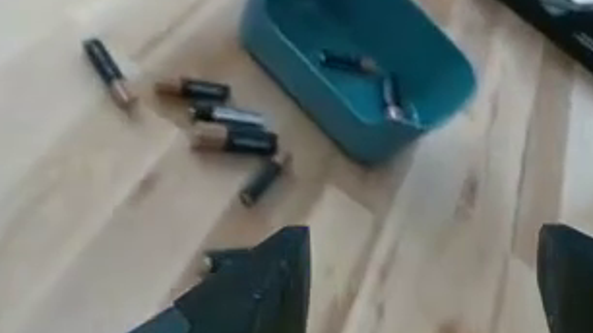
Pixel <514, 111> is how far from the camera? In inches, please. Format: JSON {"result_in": 20.8}
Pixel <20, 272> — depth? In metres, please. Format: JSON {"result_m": 0.286}
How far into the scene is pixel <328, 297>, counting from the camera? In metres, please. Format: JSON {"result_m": 0.346}
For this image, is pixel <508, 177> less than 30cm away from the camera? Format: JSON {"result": false}
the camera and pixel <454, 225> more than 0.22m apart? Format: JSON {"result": true}
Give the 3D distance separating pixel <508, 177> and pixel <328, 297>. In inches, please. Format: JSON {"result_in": 8.1}
